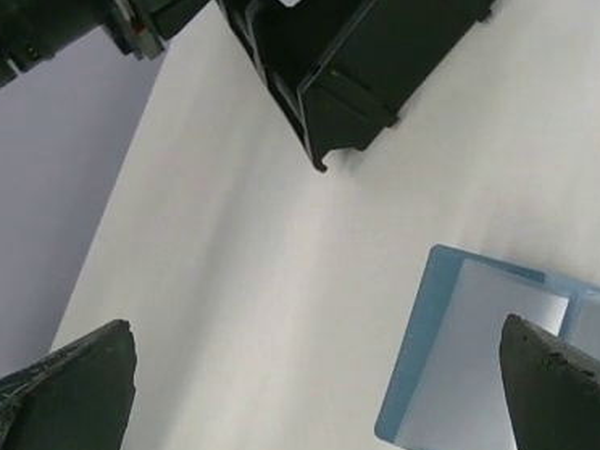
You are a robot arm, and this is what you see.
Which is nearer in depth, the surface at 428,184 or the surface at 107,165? The surface at 428,184, it seems.
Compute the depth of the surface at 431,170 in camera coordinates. 0.398 metres.
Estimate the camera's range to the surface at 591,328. I'd estimate 0.275 metres.
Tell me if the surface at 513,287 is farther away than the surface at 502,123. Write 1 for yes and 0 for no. 0
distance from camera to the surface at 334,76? About 0.388 metres.
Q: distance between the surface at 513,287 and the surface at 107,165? ~0.621 metres
